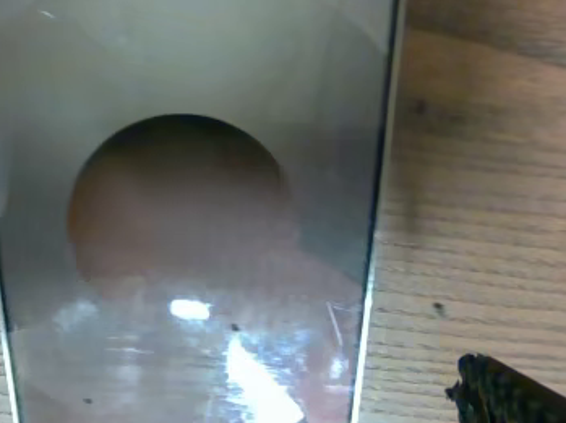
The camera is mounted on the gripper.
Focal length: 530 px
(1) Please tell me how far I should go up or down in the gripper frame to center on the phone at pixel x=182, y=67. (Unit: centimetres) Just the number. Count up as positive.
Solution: 5.1
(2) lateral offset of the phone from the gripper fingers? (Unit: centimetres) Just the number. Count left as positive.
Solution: 0.4
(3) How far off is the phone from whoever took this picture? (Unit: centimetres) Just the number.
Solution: 9.7
